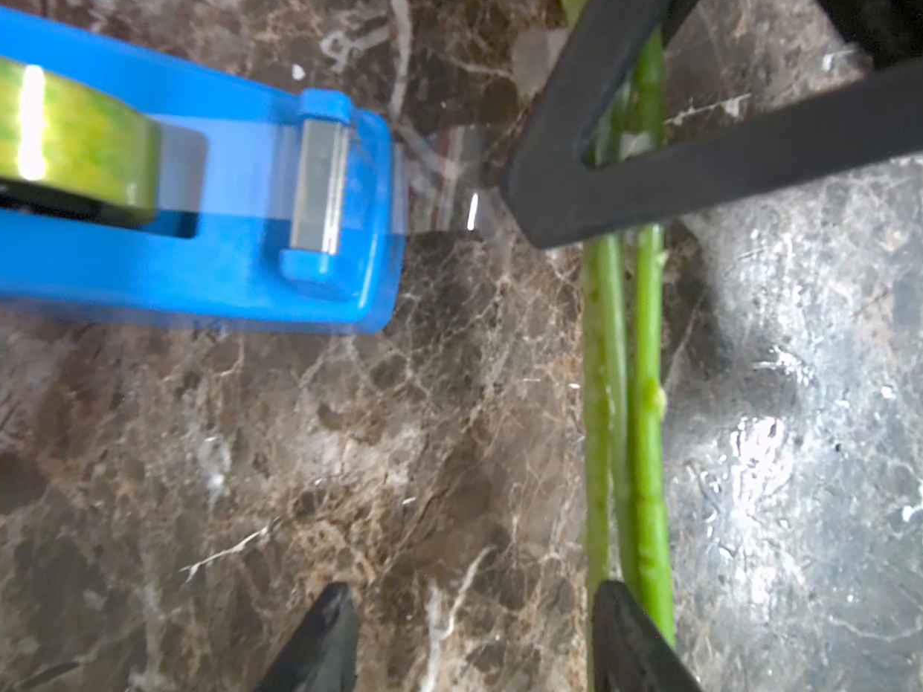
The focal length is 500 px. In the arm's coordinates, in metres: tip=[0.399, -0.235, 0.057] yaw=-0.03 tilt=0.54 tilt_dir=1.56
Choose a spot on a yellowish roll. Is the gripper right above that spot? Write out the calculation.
Yellowish roll: at (1, 123)
Spot straight below the gripper: (478, 526)
Offset right in the image: about -0.080 m
Offset up in the image: about 0.082 m
Image right, in the arm's axes = (cos(yaw), sin(yaw)) = (cos(-0.03), sin(-0.03)) = (1.000, -0.030)
Image up, in the arm's axes = (-sin(yaw), cos(yaw)) = (0.030, 1.000)
Move = offset right * image right + offset up * image up = -0.080 * (1.000, -0.030) + 0.082 * (0.030, 1.000) = (-0.078, 0.084) m
Goal = tip + move = (0.399, -0.235) + (-0.078, 0.084) = (0.321, -0.151) m
Length of the move = sqrt((-0.078)^2 + 0.084^2) = 0.115 m
Lined up (within 0.02 m)? 0.115 >= 0.02, so no
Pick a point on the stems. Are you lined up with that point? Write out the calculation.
Stems: at (640, 464)
Spot straight below the gripper: (478, 526)
Offset right in the image: about 0.030 m
Offset up in the image: about 0.026 m
Image right, in the arm's axes = (cos(yaw), sin(yaw)) = (cos(-0.03), sin(-0.03)) = (1.000, -0.030)
Image up, in the arm's axes = (-sin(yaw), cos(yaw)) = (0.030, 1.000)
Move = offset right * image right + offset up * image up = 0.030 * (1.000, -0.030) + 0.026 * (0.030, 1.000) = (0.031, 0.025) m
Goal = tip + move = (0.399, -0.235) + (0.031, 0.025) = (0.430, -0.210) m
Length of the move = sqrt(0.031^2 + 0.025^2) = 0.040 m
Lined up (within 0.02 m)? 0.040 >= 0.02, so no
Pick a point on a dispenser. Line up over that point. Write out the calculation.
Dispenser: at (246, 263)
Spot straight below the gripper: (478, 526)
Offset right in the image: about -0.052 m
Offset up in the image: about 0.063 m
Image right, in the arm's axes = (cos(yaw), sin(yaw)) = (cos(-0.03), sin(-0.03)) = (1.000, -0.030)
Image up, in the arm's axes = (-sin(yaw), cos(yaw)) = (0.030, 1.000)
Move = offset right * image right + offset up * image up = -0.052 * (1.000, -0.030) + 0.063 * (0.030, 1.000) = (-0.050, 0.065) m
Goal = tip + move = (0.399, -0.235) + (-0.050, 0.065) = (0.349, -0.170) m
Length of the move = sqrt((-0.050)^2 + 0.065^2) = 0.082 m
Lined up before the move (within 0.02 m)? 0.082 >= 0.02, so no
